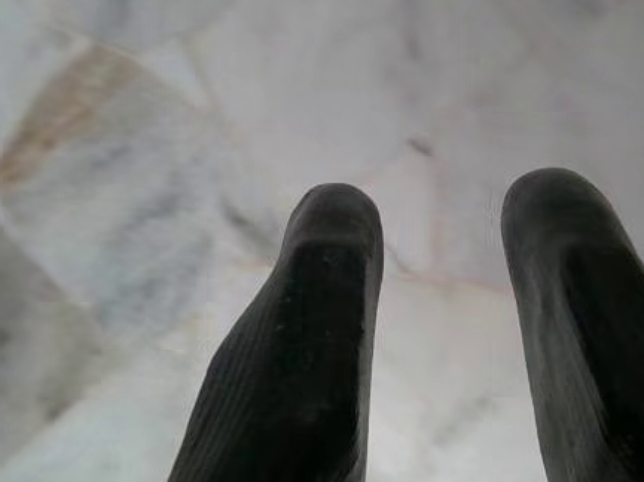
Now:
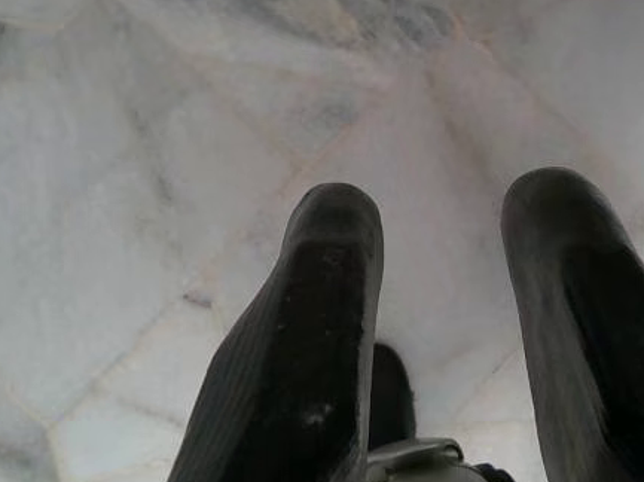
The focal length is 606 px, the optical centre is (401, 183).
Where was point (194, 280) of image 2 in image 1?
[422, 129]
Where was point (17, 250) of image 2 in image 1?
[292, 77]
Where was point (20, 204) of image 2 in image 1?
[302, 41]
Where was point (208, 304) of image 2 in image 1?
[429, 152]
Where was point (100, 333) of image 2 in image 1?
[338, 156]
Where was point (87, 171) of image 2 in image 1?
[357, 23]
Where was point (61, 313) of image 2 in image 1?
[313, 133]
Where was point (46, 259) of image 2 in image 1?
[312, 88]
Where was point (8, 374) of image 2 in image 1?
[265, 171]
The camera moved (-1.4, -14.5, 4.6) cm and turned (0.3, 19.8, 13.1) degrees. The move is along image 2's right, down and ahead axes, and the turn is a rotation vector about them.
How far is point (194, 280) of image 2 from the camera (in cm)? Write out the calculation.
In image 1: (422, 129)
Lens distortion: small
With the camera's turn undone = (422, 129) rotated by (-0.3, -19.8, -13.1) degrees = (195, 151)
Shift in y = 151 - 280 = -129 px
Pixels from centre = 151 - 183 = -32 px
Depth = (focal length · move down - pixels from centre · move ahead) / shift = (606 · (-14.5) - (-32) · 4.6) / (-129) = (-8787 - (-147.2)) / (-129) = -8639.8 / (-129) = 67.0 cm
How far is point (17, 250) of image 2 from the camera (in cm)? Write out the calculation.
In image 1: (292, 77)
Lens distortion: small
With the camera's turn undone = (292, 77) rotated by (-0.3, -19.8, -13.1) degrees = (28, 123)
Shift in y = 123 - 250 = -127 px
Pixels from centre = 123 - 183 = -60 px
Depth = (focal length · move down - pixels from centre · move ahead) / shift = (606 · (-14.5) - (-60) · 4.6) / (-127) = (-8787 - (-276)) / (-127) = -8511 / (-127) = 67.0 cm
